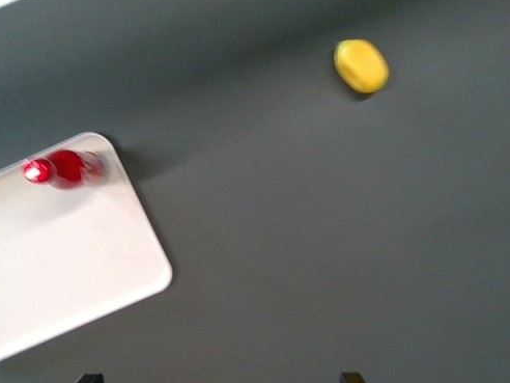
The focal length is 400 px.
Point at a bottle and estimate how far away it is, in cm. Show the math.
Position in the image: (64, 169)
Endpoints: (62, 149), (62, 188)
Apparent size = 188 − 149 = 39 px
Actual size ≈ 4.8 cm
Depth = focal length × actual size / apparent size = 400 × 4.8 / 39 = 49.2 cm
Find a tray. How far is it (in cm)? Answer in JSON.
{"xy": [16, 261], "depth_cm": 62.3}
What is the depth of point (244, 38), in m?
0.581
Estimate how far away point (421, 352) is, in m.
0.684
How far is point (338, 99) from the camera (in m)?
0.602
